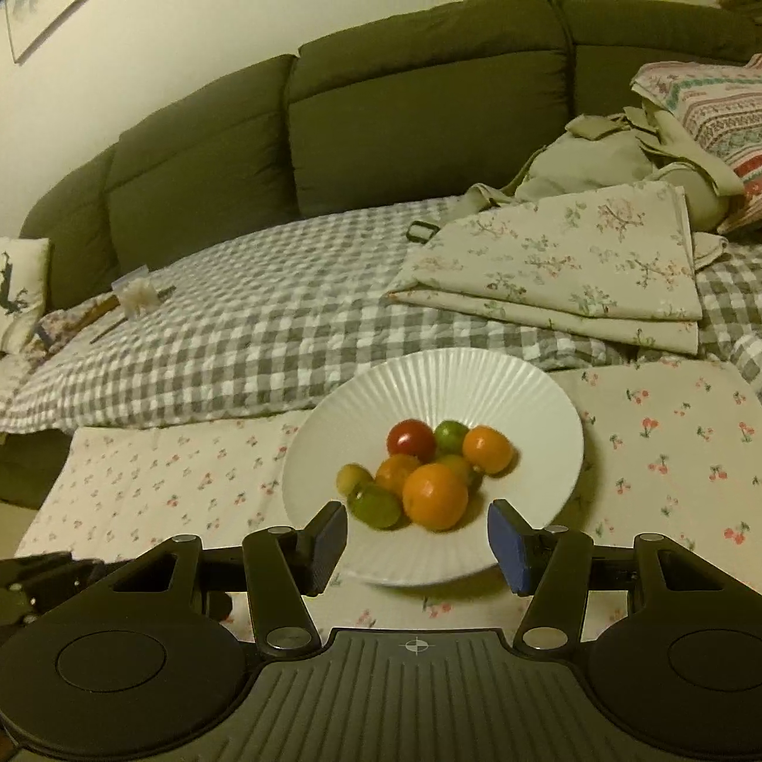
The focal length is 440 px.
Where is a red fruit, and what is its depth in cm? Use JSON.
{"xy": [409, 438], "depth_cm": 31.3}
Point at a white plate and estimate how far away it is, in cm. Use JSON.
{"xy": [474, 387], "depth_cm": 34.5}
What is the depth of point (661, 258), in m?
0.364
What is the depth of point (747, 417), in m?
0.248
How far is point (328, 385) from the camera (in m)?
0.398
